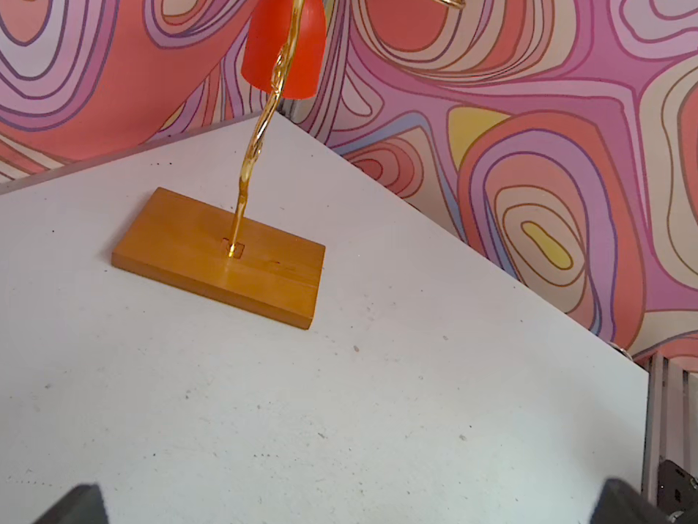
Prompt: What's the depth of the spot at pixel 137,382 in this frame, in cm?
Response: The z-distance from the camera to the spot at pixel 137,382 is 42.6 cm.

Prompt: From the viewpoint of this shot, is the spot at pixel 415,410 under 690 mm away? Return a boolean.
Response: true

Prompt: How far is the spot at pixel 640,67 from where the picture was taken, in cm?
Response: From the lens, the spot at pixel 640,67 is about 61.8 cm away.

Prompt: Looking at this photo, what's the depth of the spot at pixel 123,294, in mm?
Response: The camera sees the spot at pixel 123,294 at a depth of 482 mm.

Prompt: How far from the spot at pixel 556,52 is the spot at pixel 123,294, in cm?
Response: The 3D distance between the spot at pixel 123,294 and the spot at pixel 556,52 comes to 61.1 cm.

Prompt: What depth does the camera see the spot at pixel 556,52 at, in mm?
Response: The camera is separated from the spot at pixel 556,52 by 660 mm.

